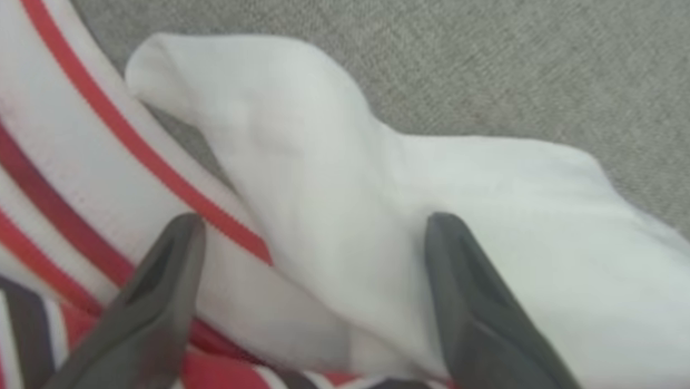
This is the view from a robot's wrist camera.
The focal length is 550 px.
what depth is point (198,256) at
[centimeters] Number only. 9.4
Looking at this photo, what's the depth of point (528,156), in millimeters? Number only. 118
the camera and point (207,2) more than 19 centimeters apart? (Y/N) N
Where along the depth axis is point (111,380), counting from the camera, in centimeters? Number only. 6.6
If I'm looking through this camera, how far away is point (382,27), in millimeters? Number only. 117
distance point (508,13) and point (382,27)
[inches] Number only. 1.2
